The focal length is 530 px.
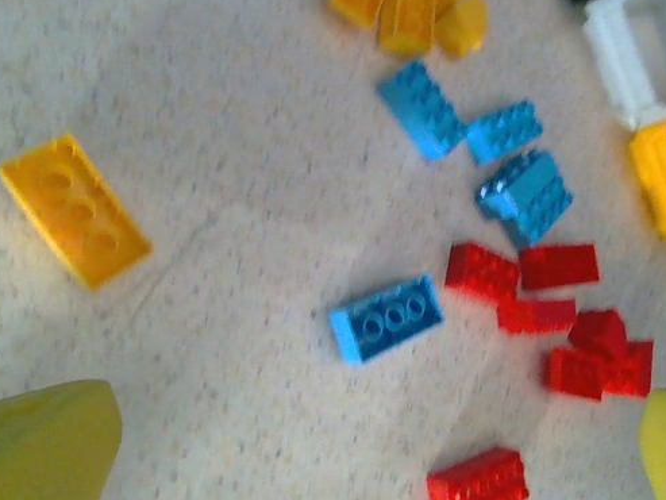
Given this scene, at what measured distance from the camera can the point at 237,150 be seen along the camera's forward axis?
0.29 meters

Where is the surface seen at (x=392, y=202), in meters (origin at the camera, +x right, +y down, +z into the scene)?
(0.039, -0.031, 0.340)

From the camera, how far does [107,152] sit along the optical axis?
10.35 inches

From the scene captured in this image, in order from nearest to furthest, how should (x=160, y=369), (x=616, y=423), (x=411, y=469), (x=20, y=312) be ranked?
1. (x=20, y=312)
2. (x=160, y=369)
3. (x=411, y=469)
4. (x=616, y=423)

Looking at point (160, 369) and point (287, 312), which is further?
point (287, 312)

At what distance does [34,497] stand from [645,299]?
19.68 inches

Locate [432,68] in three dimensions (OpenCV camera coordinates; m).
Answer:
(0.073, -0.133, 0.374)

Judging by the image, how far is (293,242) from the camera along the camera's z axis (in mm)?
303

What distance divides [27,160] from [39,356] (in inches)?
3.33

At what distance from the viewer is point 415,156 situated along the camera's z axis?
1.162ft

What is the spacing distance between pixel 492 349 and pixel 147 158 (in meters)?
0.25

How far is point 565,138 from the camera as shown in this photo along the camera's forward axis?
0.44 metres

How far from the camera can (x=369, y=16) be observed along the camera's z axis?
12.99 inches

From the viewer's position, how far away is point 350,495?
0.30m

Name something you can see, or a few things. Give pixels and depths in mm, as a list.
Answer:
- orange brick [72, 211]: 234 mm

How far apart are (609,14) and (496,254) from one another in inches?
10.50

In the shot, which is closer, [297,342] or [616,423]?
[297,342]

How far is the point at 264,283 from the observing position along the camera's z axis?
0.29m
